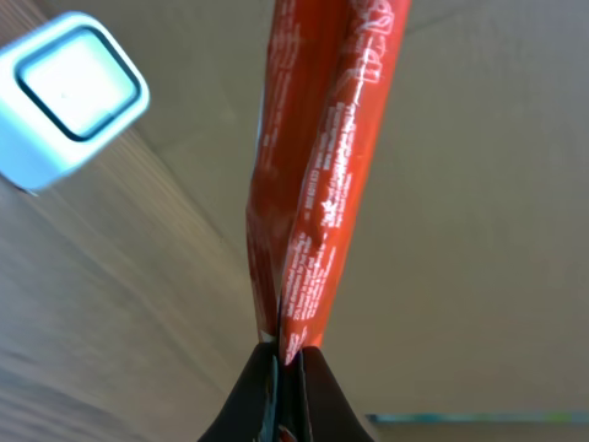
<question>What's the depth of the surface at x=215, y=124 in this frame? Measure in inches.</question>
<answer>about 17.9 inches</answer>
<question>is the surface at x=117, y=22 behind the surface at x=463, y=395 depth-wise
(Y/N)</question>
<answer>N</answer>
<question>What's the depth to the surface at x=182, y=276? Measure in inches.</question>
<answer>about 17.7 inches</answer>
<question>I want to know how far the surface at x=182, y=276 is from the surface at x=255, y=130. Measure in inches.</question>
<answer>about 7.3 inches</answer>
